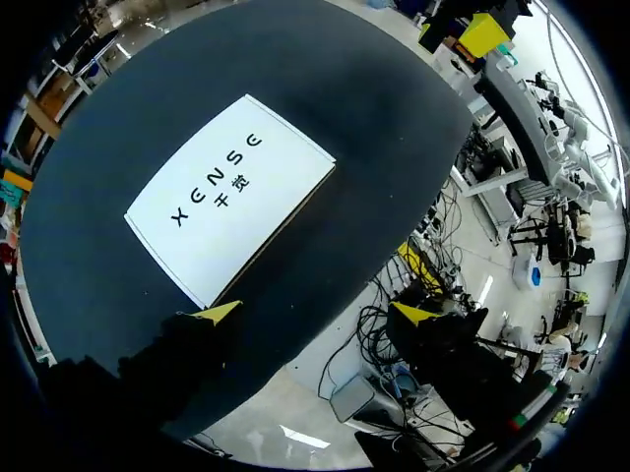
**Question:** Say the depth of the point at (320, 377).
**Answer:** 32.7 inches.

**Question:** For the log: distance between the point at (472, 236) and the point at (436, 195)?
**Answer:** 56.5 inches.

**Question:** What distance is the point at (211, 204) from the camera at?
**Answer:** 7.0 inches.

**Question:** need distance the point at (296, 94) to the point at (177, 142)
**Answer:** 7.0 inches.

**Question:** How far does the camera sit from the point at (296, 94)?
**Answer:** 9.9 inches.

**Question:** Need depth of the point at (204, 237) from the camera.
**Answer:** 6.8 inches.

